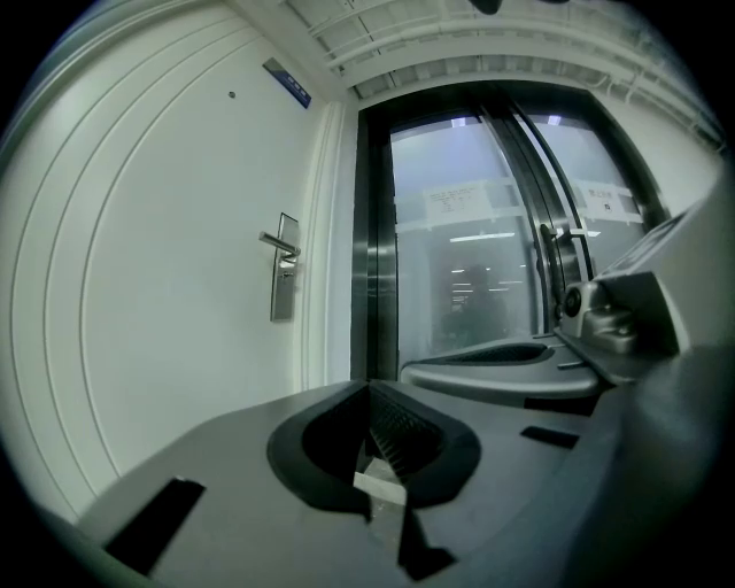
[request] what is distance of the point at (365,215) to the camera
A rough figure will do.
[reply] Depth: 32 in.
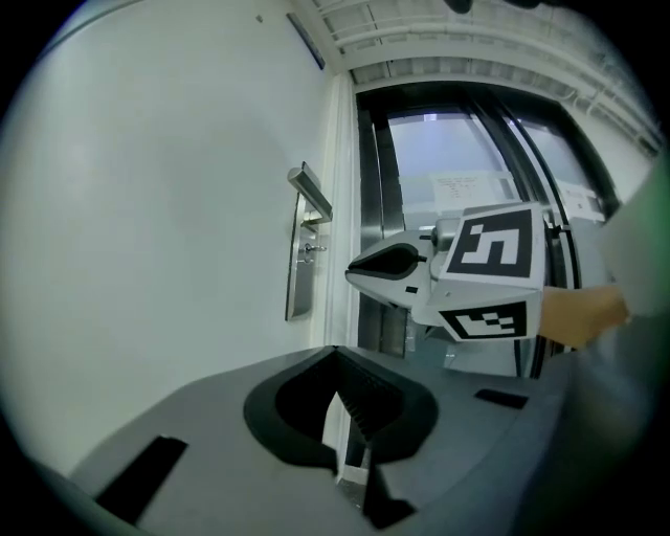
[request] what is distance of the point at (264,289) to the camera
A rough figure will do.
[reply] Depth: 9 in.
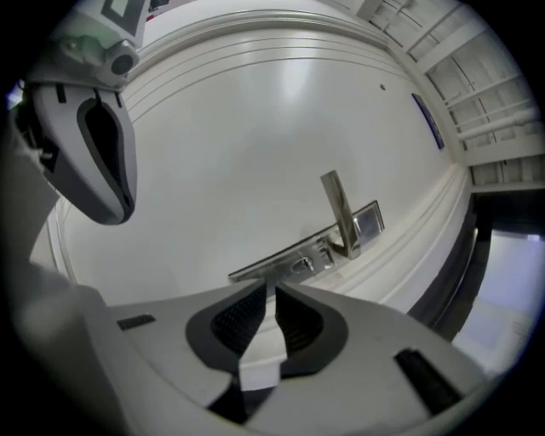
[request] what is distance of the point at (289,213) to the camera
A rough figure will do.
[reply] Depth: 8 in.
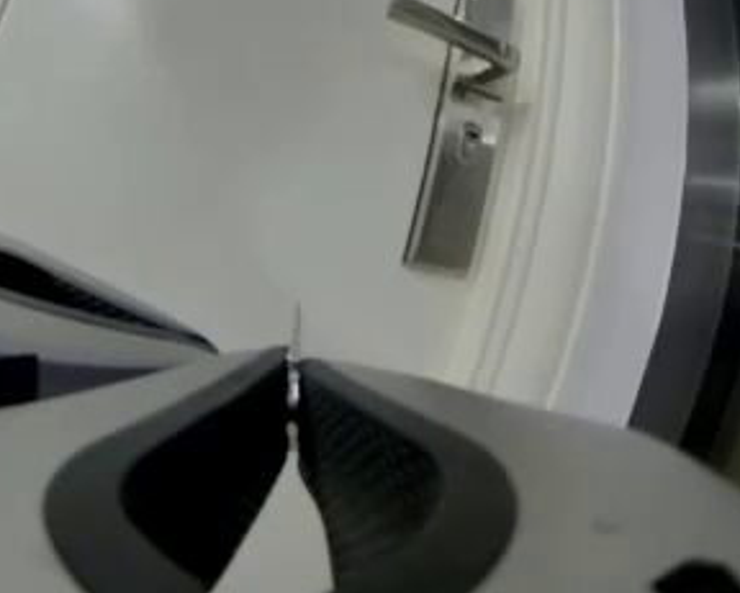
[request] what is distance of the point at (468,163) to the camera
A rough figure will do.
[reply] Depth: 14 in.
